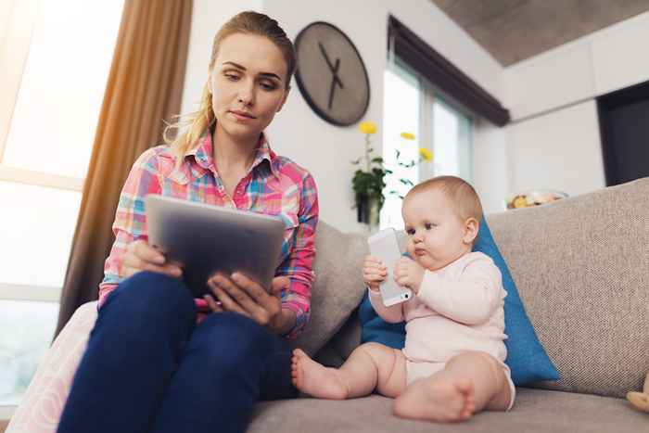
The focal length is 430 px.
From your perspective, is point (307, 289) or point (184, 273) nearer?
point (184, 273)

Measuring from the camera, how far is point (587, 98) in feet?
11.1

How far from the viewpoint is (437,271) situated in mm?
956

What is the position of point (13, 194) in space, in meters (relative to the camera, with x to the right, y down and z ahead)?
(-1.26, -0.09, 1.75)

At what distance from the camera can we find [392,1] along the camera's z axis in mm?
2807

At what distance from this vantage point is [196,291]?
0.78 metres

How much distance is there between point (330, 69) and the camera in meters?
2.30

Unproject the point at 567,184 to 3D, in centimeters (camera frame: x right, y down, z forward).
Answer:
(192, -26, 342)

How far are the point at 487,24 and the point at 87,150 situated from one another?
304cm

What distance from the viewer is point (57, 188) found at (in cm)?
183

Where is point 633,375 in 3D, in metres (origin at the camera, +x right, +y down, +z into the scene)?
(0.61, 0.31, 0.86)

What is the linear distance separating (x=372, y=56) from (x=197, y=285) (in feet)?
7.19

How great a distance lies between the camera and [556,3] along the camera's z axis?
311 cm

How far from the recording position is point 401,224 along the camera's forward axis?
105 inches

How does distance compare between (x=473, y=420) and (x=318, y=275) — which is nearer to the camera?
(x=473, y=420)

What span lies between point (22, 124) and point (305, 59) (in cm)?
127

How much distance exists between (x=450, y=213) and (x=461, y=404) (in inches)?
17.3

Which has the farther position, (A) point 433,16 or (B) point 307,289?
(A) point 433,16

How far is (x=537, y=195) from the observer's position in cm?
211

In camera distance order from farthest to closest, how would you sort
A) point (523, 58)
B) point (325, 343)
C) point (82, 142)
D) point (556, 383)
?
1. point (523, 58)
2. point (82, 142)
3. point (325, 343)
4. point (556, 383)

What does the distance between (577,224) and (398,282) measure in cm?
48

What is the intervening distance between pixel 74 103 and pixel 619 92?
3.59 m

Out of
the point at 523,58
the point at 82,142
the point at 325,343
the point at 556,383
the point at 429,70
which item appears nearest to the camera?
the point at 556,383
